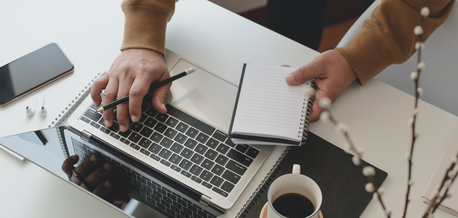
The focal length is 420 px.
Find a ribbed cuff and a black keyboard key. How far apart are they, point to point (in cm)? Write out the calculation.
Ribbed cuff: at (368, 54), depth: about 67.6 cm
Black keyboard key: at (189, 119), depth: about 64.8 cm
Difference in the image plane: about 30.6 cm
Depth difference = 67.6 - 64.8 = 2.8 cm
Distance = sqrt(difference in the image plane^2 + depth difference^2) = sqrt(30.6^2 + 2.8^2) = 30.7 cm
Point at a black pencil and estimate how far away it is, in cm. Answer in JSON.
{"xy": [150, 88], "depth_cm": 65.9}
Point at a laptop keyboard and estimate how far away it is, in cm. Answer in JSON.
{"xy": [183, 146], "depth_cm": 62.0}
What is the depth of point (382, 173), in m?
0.602
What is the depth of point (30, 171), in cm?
61.8
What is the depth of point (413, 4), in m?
0.664
